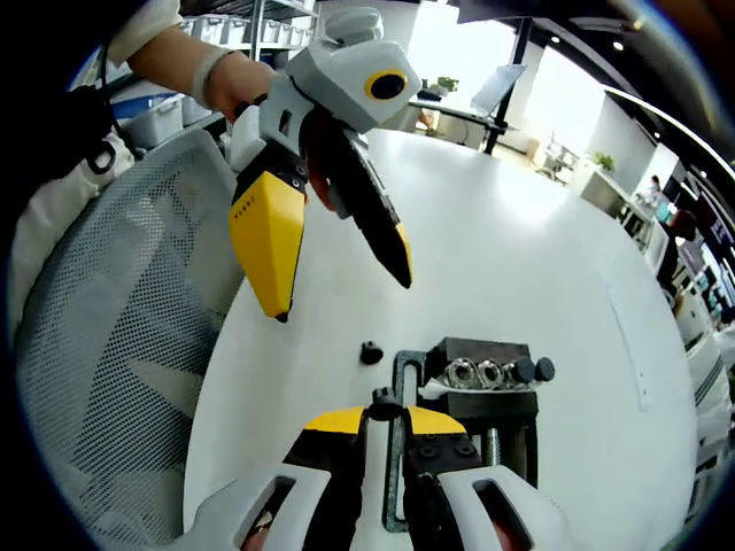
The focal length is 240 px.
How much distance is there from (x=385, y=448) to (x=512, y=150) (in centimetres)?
496.7

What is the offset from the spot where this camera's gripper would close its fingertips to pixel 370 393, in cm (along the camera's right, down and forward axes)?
(-1.0, 1.6, 5.0)

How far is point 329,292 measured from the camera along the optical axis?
0.227 metres

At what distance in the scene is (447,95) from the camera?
2074 mm

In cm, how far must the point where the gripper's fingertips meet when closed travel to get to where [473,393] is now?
6.4

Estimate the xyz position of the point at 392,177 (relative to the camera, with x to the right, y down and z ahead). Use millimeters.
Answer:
(24, -195, 384)

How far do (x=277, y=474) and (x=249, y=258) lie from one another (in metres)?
0.065

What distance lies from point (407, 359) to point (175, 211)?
0.852ft

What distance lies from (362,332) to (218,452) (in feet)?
0.531

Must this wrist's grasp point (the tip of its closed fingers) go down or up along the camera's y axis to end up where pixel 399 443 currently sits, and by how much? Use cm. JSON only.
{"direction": "down", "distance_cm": 4.9}

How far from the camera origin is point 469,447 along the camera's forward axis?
66mm

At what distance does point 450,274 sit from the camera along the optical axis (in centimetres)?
26.0

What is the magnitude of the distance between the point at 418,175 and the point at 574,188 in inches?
147.97

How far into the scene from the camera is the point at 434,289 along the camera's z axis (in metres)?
0.244

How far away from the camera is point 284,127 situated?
9.0cm

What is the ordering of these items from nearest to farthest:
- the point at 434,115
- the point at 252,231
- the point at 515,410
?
the point at 252,231 < the point at 515,410 < the point at 434,115

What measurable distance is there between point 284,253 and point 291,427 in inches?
5.61

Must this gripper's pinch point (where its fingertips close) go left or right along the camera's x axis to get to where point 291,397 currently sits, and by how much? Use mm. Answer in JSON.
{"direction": "left", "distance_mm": 70}

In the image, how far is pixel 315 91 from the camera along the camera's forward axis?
0.100m

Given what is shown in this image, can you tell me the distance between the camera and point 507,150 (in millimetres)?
3330

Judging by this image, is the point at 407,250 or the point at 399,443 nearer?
the point at 399,443

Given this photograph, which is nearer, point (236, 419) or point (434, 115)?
point (236, 419)

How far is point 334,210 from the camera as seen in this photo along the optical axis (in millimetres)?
205

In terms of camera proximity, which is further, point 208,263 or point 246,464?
point 208,263

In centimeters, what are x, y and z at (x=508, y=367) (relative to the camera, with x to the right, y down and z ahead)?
(9.1, 5.4, 14.8)

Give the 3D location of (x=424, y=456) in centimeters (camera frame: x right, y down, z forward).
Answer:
(1.5, 5.3, 6.4)

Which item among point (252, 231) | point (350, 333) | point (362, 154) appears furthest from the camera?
point (350, 333)
